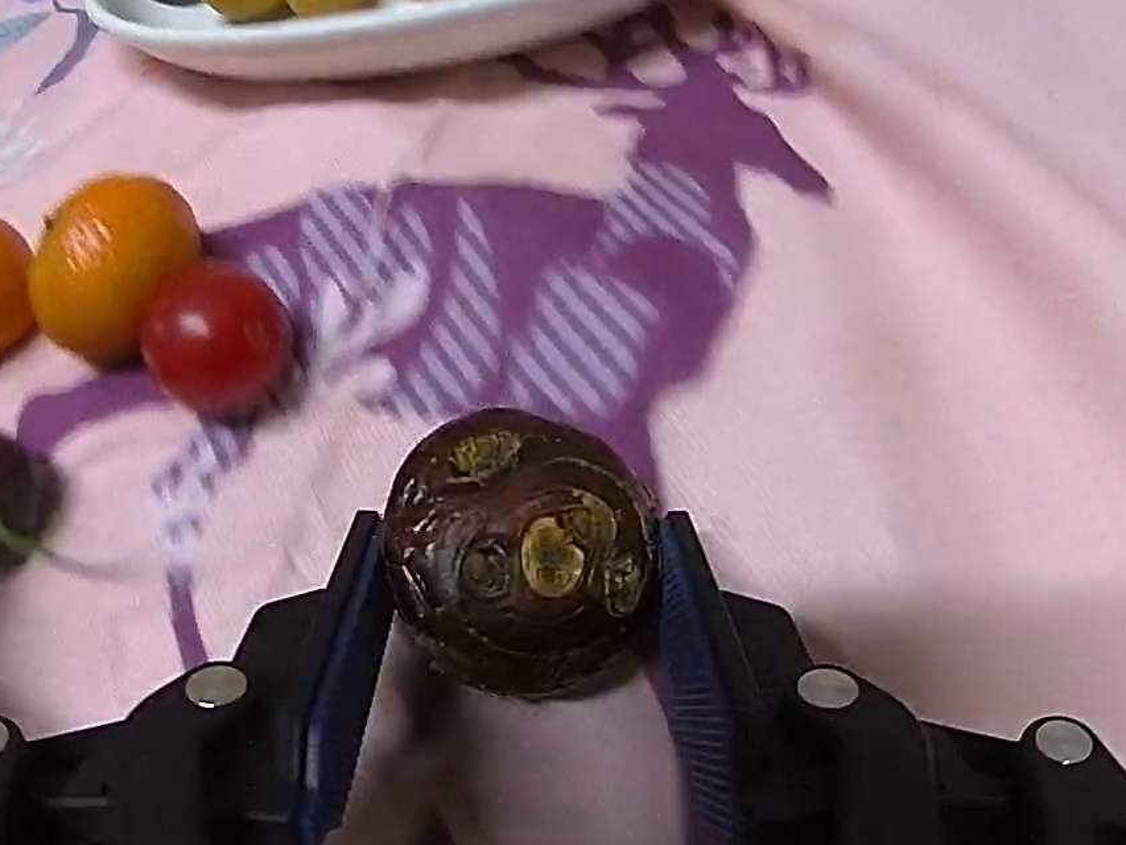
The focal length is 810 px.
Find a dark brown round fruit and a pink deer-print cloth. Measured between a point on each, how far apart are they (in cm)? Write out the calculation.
Dark brown round fruit: at (516, 523), depth: about 10.6 cm
Pink deer-print cloth: at (1059, 314), depth: about 14.1 cm
Offset in the image plane: about 11.5 cm
Depth offset = 14.1 - 10.6 = 3.5 cm
Total distance = sqrt(offset in the image plane^2 + depth offset^2) = sqrt(11.5^2 + 3.5^2) = 12.0 cm
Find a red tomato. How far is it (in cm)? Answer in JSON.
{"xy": [215, 338], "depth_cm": 14.3}
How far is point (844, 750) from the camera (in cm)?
6.5
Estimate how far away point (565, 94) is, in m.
0.205
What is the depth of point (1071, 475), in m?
0.124
